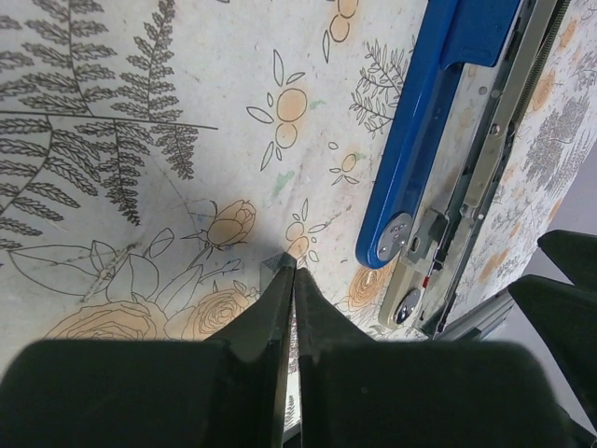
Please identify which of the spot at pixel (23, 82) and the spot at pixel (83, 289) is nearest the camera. spot at pixel (23, 82)
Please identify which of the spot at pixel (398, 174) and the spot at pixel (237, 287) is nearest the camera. spot at pixel (237, 287)
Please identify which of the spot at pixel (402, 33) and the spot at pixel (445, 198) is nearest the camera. spot at pixel (402, 33)
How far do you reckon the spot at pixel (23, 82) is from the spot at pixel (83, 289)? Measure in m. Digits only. 0.053
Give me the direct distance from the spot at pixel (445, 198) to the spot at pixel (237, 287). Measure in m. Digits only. 0.099
